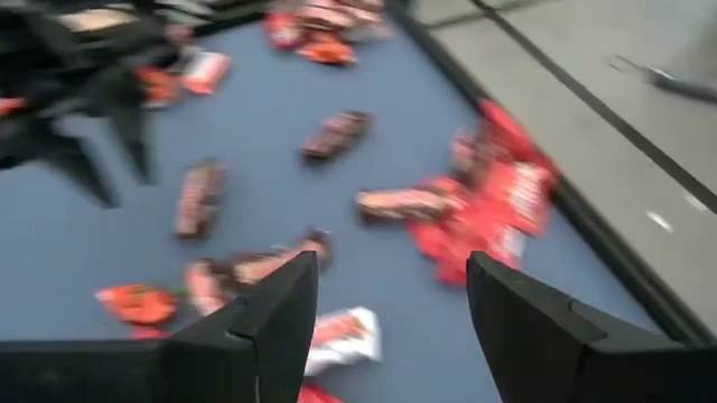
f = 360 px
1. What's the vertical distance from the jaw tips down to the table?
around 22 centimetres
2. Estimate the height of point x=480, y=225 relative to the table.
around 3 centimetres
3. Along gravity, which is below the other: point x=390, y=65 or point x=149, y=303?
point x=390, y=65
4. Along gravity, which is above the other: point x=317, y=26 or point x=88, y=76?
point x=88, y=76
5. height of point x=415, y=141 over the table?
around 0 centimetres
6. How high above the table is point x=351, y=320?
around 3 centimetres
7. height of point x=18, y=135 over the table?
around 16 centimetres
